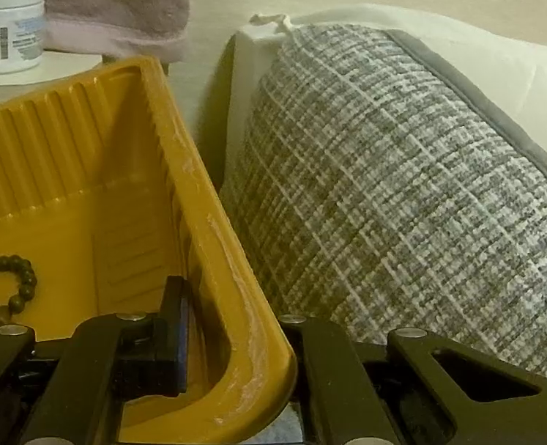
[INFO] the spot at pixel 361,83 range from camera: 27.0 centimetres
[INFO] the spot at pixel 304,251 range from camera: 26.2 centimetres
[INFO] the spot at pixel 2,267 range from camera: 25.7 centimetres
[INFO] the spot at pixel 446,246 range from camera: 21.5 centimetres
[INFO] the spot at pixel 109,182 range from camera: 31.8 centimetres
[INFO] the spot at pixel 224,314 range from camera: 11.1 centimetres
